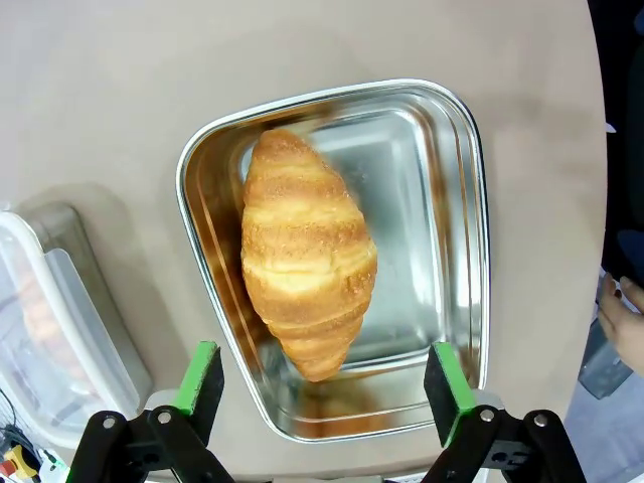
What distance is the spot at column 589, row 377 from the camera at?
about 83 cm
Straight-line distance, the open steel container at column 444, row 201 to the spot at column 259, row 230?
about 10 cm
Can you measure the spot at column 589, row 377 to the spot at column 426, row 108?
about 111 cm
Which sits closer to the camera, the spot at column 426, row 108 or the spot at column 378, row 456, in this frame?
the spot at column 426, row 108
